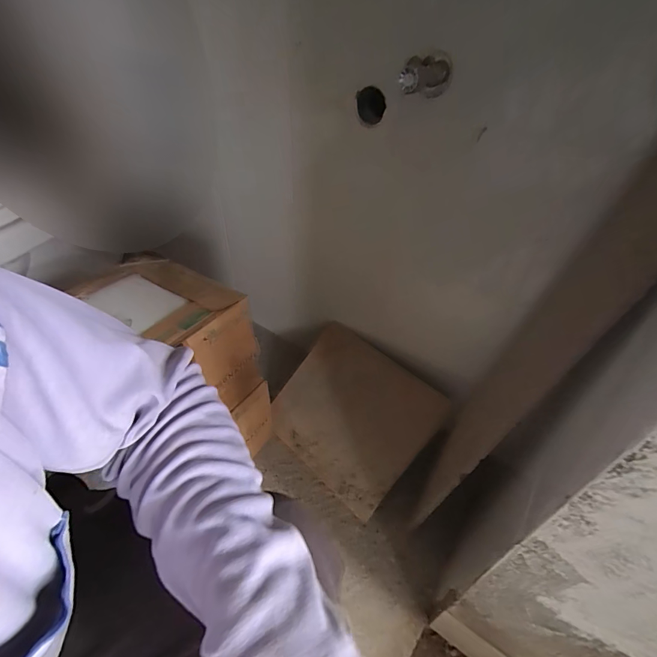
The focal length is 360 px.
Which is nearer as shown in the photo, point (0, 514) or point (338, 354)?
point (0, 514)

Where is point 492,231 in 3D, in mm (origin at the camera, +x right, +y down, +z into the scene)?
(343, -203, 761)

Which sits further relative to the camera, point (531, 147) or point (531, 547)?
point (531, 147)

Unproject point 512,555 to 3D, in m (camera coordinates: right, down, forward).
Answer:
(0.148, 0.183, 0.295)

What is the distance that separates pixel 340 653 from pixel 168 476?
13.5 cm

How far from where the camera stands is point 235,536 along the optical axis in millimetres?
195

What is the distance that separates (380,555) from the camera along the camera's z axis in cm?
57.4

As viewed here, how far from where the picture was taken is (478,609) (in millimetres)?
381

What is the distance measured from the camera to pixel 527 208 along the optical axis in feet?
2.391

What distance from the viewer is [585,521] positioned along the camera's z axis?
0.227 metres

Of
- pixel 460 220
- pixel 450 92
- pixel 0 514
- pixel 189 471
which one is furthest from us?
pixel 460 220

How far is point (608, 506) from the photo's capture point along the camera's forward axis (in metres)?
0.209

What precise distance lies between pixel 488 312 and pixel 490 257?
160mm

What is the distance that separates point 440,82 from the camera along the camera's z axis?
0.421m

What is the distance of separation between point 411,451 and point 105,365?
52.4 centimetres

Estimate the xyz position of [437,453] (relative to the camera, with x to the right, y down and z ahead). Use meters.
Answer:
(0.179, 0.206, 0.603)

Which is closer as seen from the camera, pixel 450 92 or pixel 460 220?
pixel 450 92

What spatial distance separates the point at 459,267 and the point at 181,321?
24.79 inches

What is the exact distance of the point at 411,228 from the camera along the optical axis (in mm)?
732

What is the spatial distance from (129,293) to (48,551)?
36.1 cm

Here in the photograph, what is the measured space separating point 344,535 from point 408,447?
17.6 cm

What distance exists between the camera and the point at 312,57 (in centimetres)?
38.4

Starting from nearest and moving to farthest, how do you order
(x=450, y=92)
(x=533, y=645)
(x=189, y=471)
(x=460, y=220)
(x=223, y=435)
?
(x=189, y=471) < (x=223, y=435) < (x=533, y=645) < (x=450, y=92) < (x=460, y=220)
